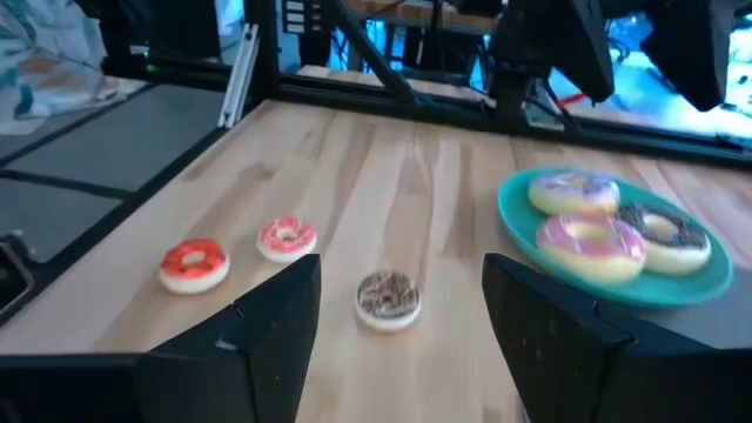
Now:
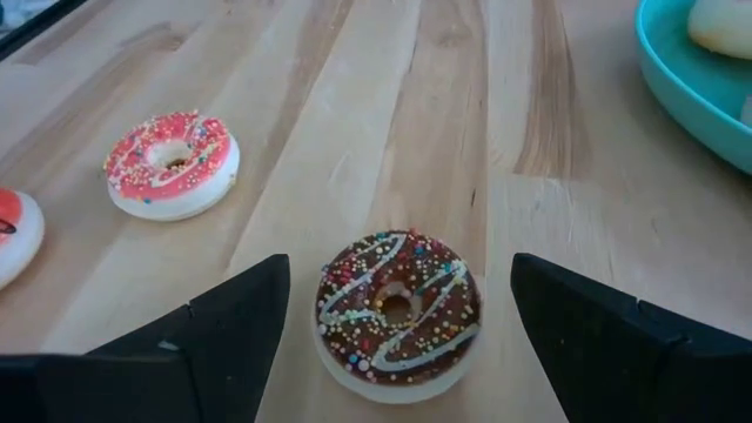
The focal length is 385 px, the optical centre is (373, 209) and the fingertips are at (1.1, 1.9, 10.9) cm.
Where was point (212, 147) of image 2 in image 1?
[307, 233]
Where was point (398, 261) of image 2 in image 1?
[389, 281]
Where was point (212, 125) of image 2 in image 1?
[305, 223]
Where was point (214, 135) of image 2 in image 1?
[307, 228]
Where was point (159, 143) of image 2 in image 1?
[281, 229]
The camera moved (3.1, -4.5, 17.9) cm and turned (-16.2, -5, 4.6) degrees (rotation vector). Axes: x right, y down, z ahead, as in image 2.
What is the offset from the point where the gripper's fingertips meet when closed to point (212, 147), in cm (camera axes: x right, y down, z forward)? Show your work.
In image 1: (307, 233)
Lens distortion: small
With the camera's turn undone = (307, 233) rotated by (16.2, 5, -4.6) degrees = (338, 127)
Shift in x = 338 − 212 = 126 px
Pixels from centre = 338 − 373 = -35 px
Depth = (focal length × move right − pixels from centre × move ahead) / shift = (385 × 3.1 − (-35) × 17.9) / 126 = (1193.5 − (-626.5)) / 126 = 1820 / 126 = 14.4 cm
Right of the camera = (x − centre x) × depth / focal length = (212 − 373) × 14.4 / 385 = -6.0 cm
Down from the camera = (y − centre y) × depth / focal length = (147 − 209) × 14.4 / 385 = -2.3 cm
Offset = (right, down, depth) − fingertips = (-6.0, -2.3, 14.4) − (1.1, 1.9, 10.9) = (-7.1, -4.2, 3.5) cm
If I closed now, would that point be between the fingertips? no
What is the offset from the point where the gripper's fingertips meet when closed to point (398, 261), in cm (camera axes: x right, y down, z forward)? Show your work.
In image 1: (389, 281)
Lens distortion: small
With the camera's turn undone = (389, 281) rotated by (16.2, 5, -4.6) degrees = (424, 169)
Shift in y = 169 − 261 = -92 px
Pixels from centre = 169 − 209 = -40 px
Depth = (focal length × move down − pixels from centre × move ahead) / shift = (385 × (-4.5) − (-40) × 17.9) / (-92) = (-1732.5 − (-716)) / (-92) = -1016.5 / (-92) = 11.0 cm
Right of the camera = (x − centre x) × depth / focal length = (398 − 373) × 11.0 / 385 = 0.7 cm
Down from the camera = (y − centre y) × depth / focal length = (261 − 209) × 11.0 / 385 = 1.5 cm
Offset = (right, down, depth) − fingertips = (0.7, 1.5, 11.0) − (1.1, 1.9, 10.9) = (-0.4, -0.4, 0.1) cm
If I closed now, would that point be between the fingertips? yes
